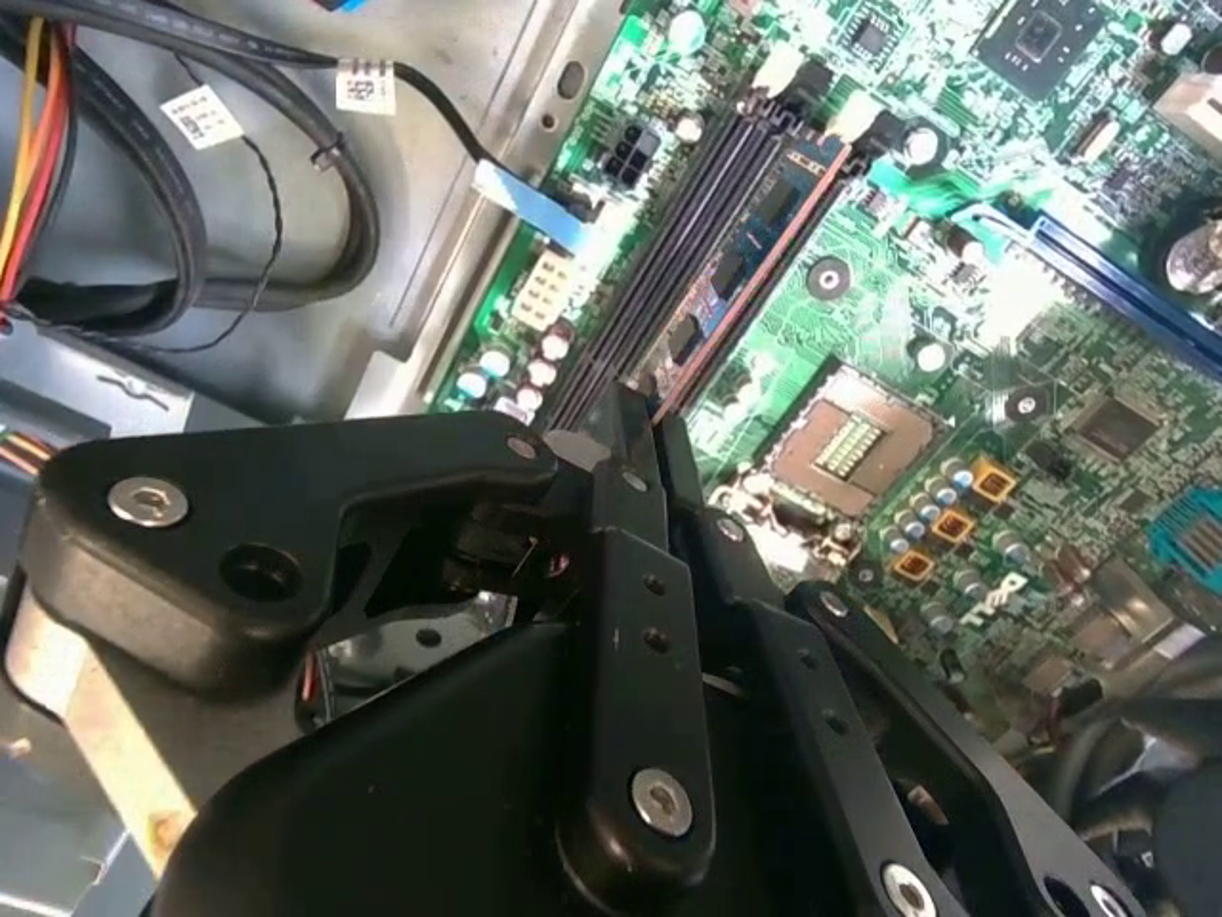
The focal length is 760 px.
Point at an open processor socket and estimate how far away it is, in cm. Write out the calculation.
Location: (841, 442)
Edge pixels: (819, 499), (887, 391)
Size in pixels = √((887 - 819)² + (499 - 391)²) = 128 px
Actual size ≈ 4.0 cm
Distance = focal length · actual size / size in pixels = 760 · 4.0 / 128 = 23.8 cm
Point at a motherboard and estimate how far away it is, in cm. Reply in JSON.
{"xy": [955, 381], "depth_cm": 22.3}
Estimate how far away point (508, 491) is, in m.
0.105
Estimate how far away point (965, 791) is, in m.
0.089
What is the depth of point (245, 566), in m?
0.070
